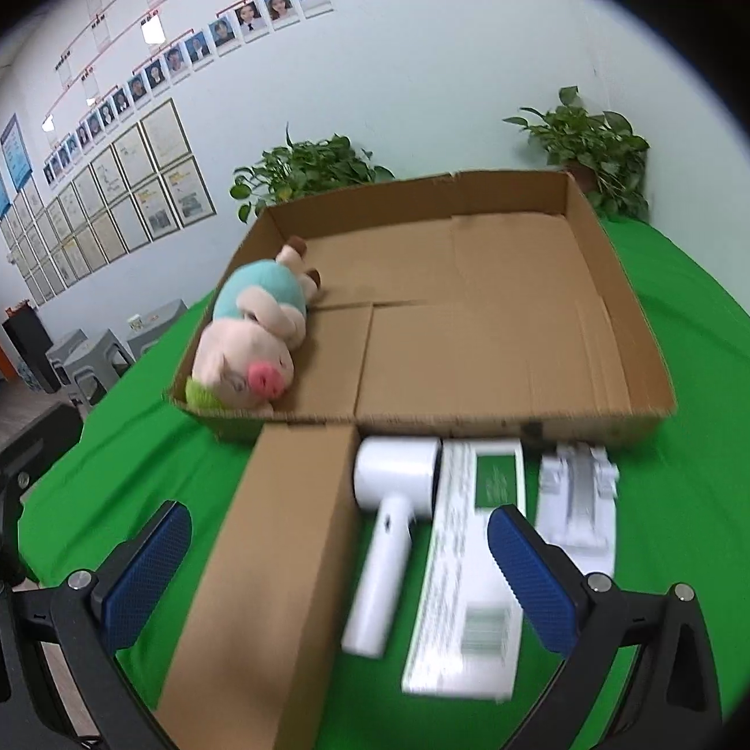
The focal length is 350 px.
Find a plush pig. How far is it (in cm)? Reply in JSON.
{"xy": [252, 335], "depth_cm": 33.1}
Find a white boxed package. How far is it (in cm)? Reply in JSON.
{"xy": [474, 537], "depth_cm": 20.1}
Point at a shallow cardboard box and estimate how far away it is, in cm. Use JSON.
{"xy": [618, 323], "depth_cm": 25.9}
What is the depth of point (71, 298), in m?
2.188
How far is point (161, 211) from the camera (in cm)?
154.8
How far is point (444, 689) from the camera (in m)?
0.137
